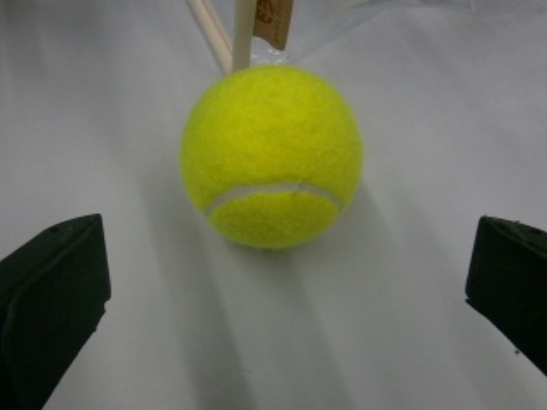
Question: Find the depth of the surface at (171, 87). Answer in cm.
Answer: About 19.5 centimeters from the camera.

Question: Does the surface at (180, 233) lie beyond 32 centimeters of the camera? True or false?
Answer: False.

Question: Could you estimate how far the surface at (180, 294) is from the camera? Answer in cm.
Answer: Roughly 14.9 centimeters from the viewpoint.

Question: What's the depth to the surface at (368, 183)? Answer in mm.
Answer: 178 millimeters from the camera.

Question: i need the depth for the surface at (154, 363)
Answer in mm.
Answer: Looks like 137 millimeters.

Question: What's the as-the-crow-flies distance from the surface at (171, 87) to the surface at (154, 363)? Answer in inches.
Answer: Looks like 5.3 inches.

